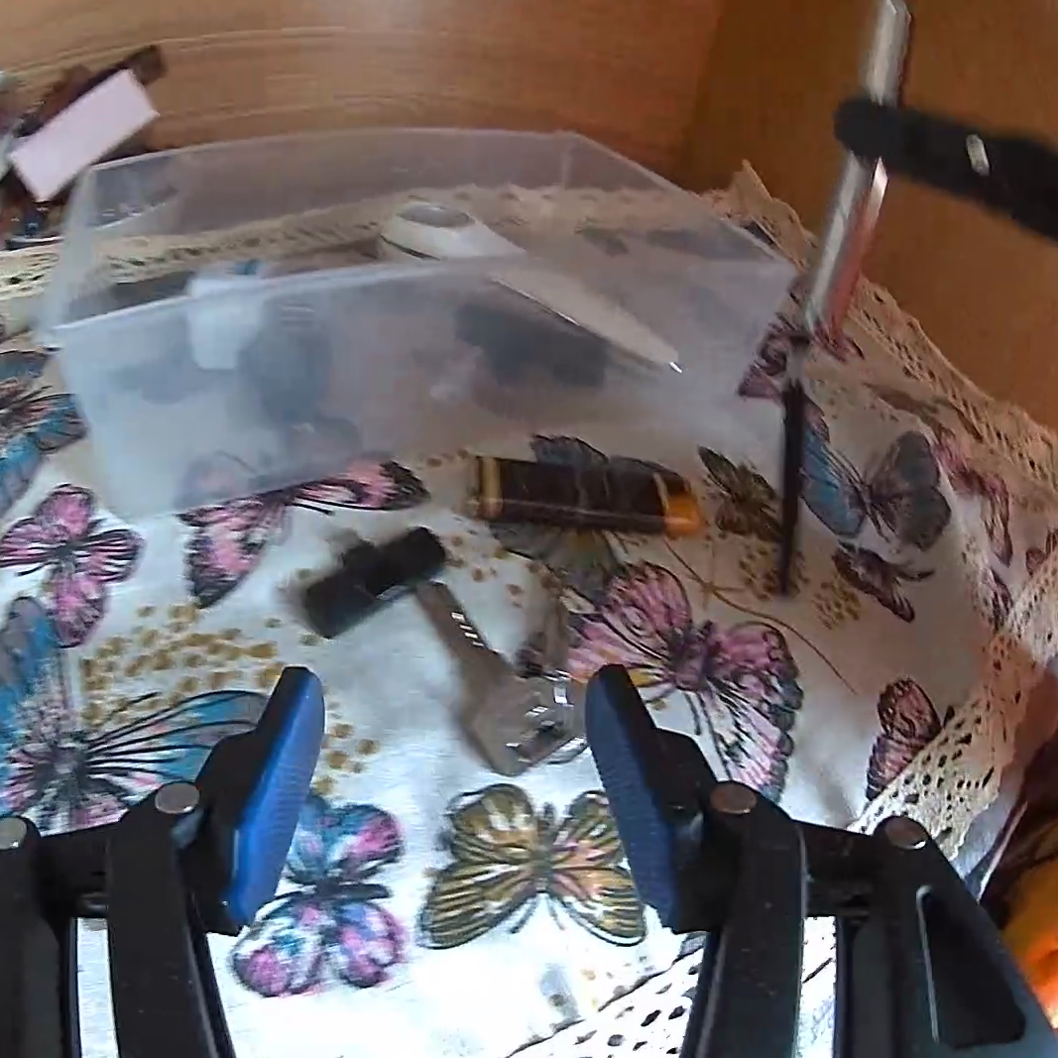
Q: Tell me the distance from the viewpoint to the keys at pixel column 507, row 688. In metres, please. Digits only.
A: 0.154
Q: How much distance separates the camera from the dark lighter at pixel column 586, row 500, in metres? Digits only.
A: 0.188
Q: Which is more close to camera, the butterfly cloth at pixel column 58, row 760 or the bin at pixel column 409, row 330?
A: butterfly cloth
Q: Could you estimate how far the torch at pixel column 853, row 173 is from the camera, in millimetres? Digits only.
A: 109
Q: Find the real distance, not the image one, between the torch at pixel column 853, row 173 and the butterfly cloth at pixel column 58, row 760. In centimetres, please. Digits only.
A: 24.7
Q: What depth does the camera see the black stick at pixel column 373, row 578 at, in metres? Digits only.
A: 0.168
